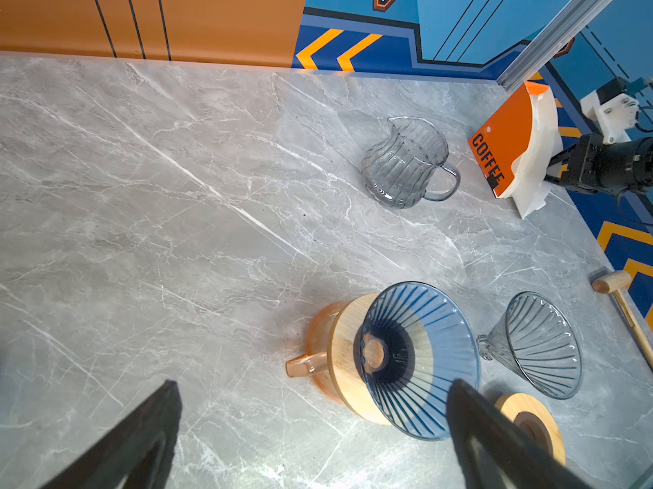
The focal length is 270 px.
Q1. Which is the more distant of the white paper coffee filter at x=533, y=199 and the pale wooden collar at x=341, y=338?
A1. That would be the white paper coffee filter.

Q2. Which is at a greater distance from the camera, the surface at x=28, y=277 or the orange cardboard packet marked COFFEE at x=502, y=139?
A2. The orange cardboard packet marked COFFEE at x=502, y=139, by depth.

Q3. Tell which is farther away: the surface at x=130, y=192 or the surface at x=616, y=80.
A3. It's the surface at x=616, y=80.

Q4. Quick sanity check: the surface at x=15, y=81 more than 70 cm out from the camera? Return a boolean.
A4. False

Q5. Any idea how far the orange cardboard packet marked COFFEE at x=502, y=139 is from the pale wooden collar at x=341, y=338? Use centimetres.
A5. The distance is about 46.8 cm.

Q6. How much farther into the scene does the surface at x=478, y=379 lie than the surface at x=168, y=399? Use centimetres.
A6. 11.9 cm behind.

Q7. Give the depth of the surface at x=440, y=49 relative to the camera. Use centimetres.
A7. Maybe 58.7 cm.

